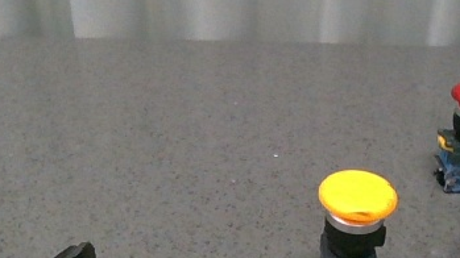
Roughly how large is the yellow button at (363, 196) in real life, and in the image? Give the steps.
True size ≈ 3.8 cm
Opposite edges: (319, 196), (397, 196)
Apparent size = 397 − 319 = 78 px
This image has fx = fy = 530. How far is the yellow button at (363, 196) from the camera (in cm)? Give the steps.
Distance = focal length × true size ÷ apparent size = 530 × 3.8 ÷ 78 = 25.8 cm
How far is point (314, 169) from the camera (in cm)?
41.7
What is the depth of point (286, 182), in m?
0.400
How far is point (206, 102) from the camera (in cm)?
52.6
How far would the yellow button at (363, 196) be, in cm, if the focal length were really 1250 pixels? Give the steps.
Distance = focal length × true size ÷ apparent size = 1250 × 3.8 ÷ 78 = 60.9 cm
